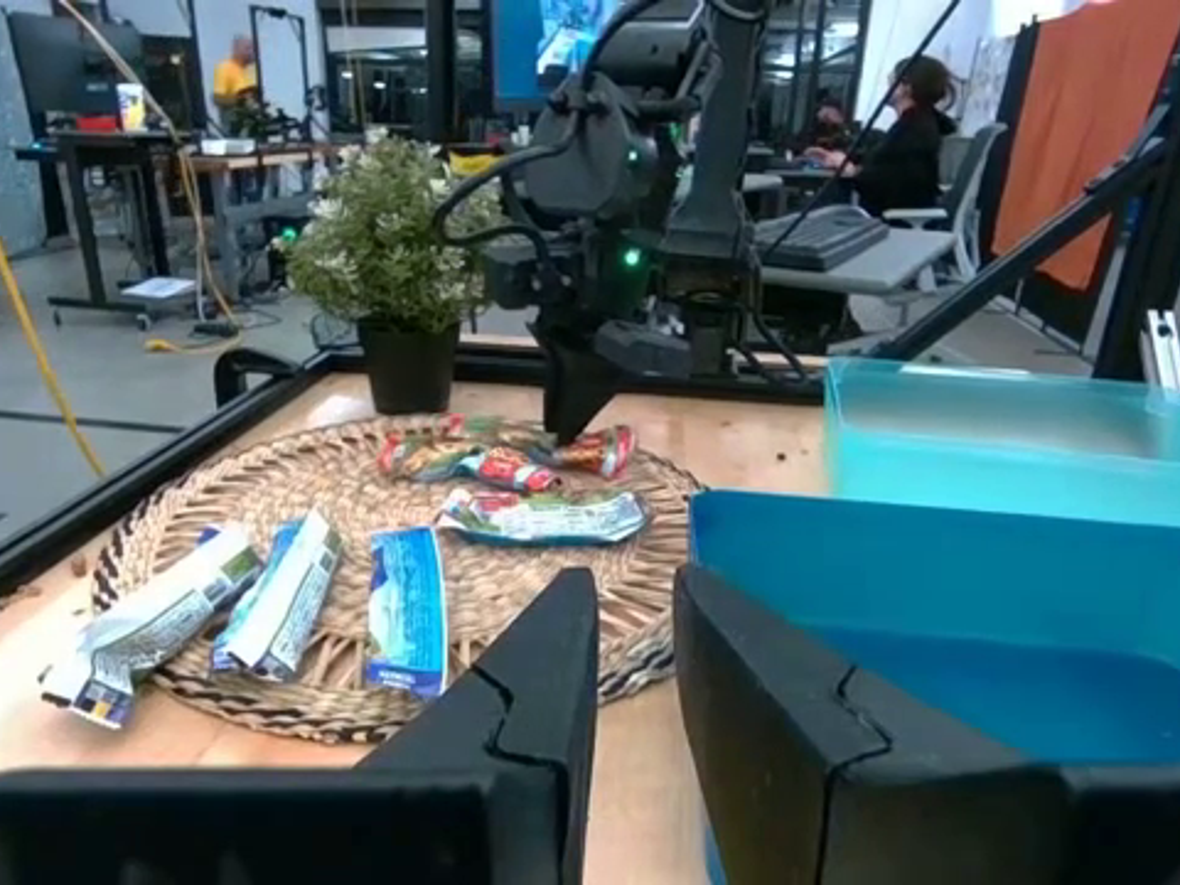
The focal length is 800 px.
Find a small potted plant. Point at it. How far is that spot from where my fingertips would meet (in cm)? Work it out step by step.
Where the fingertips would meet: at (629, 590), depth ≈ 11.0 cm
Small potted plant: at (392, 281), depth ≈ 59.2 cm
Forward = object depth - fingertip depth = 59.2 - 11.0 = 48.2 cm
Right of the fingertips ≈ -13.2 cm
Down from the fingertips ≈ -14.5 cm
Total distance = √(forward² + right² + down²) = √(48.2² + (-13.2)² + (-14.5)²) = 52.0 cm
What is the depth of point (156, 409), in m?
3.010
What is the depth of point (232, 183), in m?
4.409
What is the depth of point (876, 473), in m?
0.455
